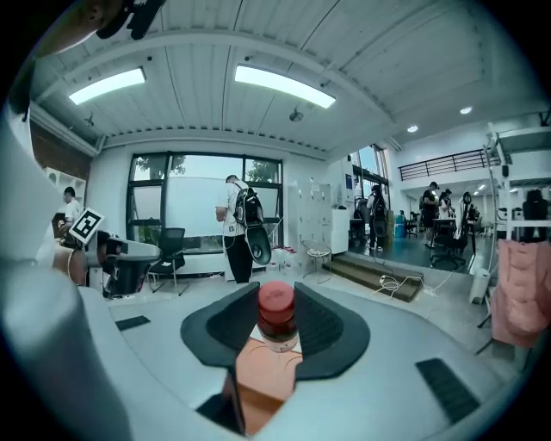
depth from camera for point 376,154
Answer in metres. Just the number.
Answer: 4.956
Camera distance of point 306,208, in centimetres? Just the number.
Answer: 259.1
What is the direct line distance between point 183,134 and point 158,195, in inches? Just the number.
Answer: 55.5
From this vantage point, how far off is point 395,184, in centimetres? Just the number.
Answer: 462.2
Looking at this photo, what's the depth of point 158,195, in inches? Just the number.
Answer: 88.6
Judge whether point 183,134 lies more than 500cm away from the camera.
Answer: no
